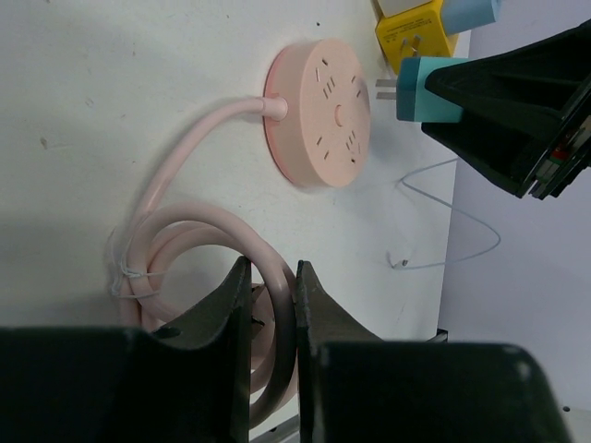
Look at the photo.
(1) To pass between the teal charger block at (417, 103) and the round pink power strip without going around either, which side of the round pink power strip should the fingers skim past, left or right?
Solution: right
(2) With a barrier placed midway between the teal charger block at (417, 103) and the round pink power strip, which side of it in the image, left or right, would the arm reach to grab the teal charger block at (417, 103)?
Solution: right
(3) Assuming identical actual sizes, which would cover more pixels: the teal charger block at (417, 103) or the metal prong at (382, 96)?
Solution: the teal charger block
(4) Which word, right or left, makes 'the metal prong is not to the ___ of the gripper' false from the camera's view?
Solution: right
